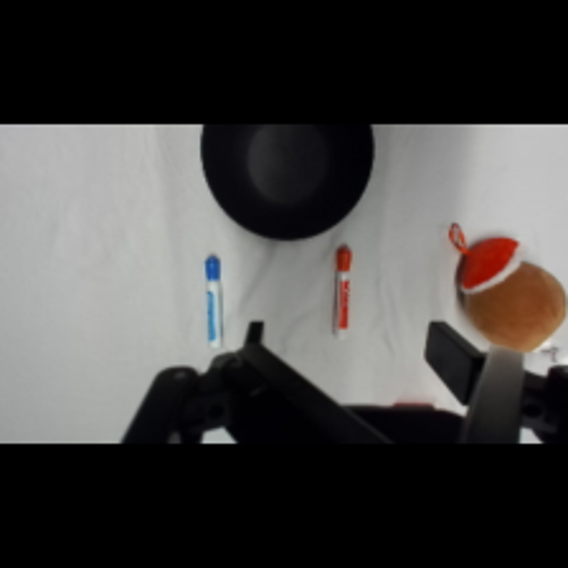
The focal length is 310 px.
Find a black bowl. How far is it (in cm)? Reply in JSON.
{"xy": [285, 181], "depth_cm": 36.9}
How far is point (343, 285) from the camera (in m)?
0.390
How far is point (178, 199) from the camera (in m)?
0.378
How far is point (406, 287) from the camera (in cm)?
40.5
